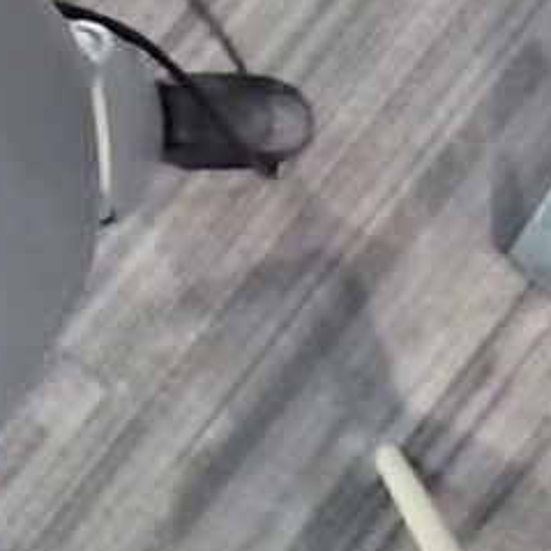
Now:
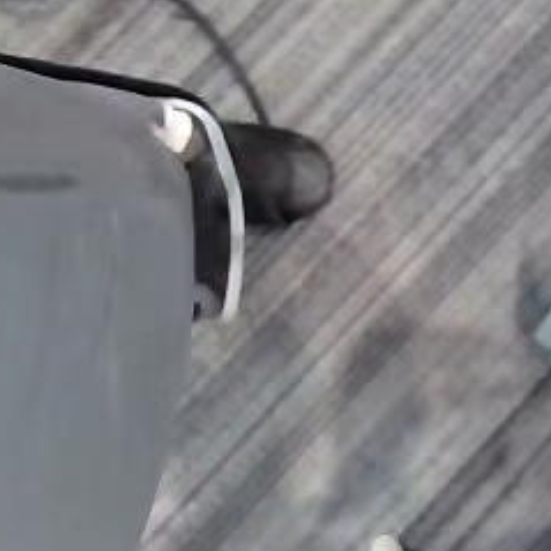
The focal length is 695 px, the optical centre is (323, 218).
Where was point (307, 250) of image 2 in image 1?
[294, 190]
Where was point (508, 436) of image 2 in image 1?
[494, 349]
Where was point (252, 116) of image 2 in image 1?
[230, 66]
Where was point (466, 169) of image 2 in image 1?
[436, 103]
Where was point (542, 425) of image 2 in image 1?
[525, 336]
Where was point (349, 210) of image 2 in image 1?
[329, 150]
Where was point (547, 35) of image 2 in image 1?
out of view
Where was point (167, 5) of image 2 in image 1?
out of view
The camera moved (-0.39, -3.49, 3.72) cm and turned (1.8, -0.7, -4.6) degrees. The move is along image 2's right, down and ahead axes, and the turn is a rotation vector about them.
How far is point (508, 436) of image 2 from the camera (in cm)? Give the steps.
In image 1: (494, 349)
Lens distortion: small
Without the rotation = (494, 349) rotated by (-1.8, 0.7, 4.6) degrees = (492, 386)
Disparity in y = 386 - 436 = -50 px
Pixels from centre = 386 - 218 = 168 px
Depth = (focal length * move down - pixels from centre * move ahead) / disparity = (695 * (-3.49) - 168 * 3.72) / (-50) = (-2425.55 - 624.96) / (-50) = -3050.51 / (-50) = 61.0 cm
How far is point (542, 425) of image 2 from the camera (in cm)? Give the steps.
In image 1: (525, 336)
Lens distortion: small
Without the rotation = (525, 336) rotated by (-1.8, 0.7, 4.6) degrees = (524, 375)
Disparity in y = 375 - 425 = -50 px
Pixels from centre = 375 - 218 = 157 px
Depth = (focal length * move down - pixels from centre * move ahead) / disparity = (695 * (-3.49) - 157 * 3.72) / (-50) = (-2425.55 - 584.04) / (-50) = -3009.59 / (-50) = 60.2 cm
